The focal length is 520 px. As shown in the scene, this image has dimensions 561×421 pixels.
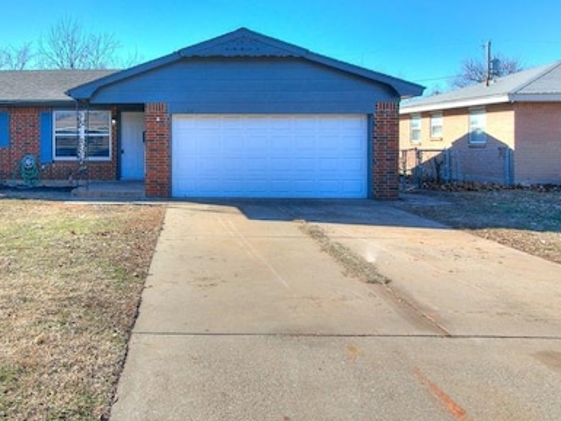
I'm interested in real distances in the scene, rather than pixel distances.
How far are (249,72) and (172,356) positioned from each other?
10.3 m

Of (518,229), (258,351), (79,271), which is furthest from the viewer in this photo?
(518,229)

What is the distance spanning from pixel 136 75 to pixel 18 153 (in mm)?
6082

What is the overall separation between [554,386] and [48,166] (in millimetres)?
15705

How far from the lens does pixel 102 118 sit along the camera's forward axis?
16.1m

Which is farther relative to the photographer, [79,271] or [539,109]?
[539,109]

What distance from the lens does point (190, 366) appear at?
3.49 meters

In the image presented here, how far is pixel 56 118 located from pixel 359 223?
36.4 feet

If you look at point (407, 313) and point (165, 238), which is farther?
point (165, 238)

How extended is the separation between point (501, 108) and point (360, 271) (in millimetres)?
13729

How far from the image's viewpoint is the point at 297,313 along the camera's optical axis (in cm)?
467

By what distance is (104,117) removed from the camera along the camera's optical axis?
1606cm

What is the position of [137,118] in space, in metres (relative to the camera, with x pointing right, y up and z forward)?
(-4.70, 3.02, 16.47)

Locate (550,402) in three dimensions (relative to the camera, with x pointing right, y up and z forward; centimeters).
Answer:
(155, -112, 331)

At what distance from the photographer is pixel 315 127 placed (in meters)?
13.4

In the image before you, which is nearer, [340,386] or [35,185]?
[340,386]

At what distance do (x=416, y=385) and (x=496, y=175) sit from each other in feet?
53.1

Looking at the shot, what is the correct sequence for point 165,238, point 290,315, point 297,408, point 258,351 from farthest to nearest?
point 165,238, point 290,315, point 258,351, point 297,408

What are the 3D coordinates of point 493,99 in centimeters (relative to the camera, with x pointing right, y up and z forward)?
(672, 358, 1771)

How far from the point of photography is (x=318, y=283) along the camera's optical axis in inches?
226

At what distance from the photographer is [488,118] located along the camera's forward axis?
18.7m

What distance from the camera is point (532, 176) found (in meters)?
17.6

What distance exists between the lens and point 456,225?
1016 centimetres
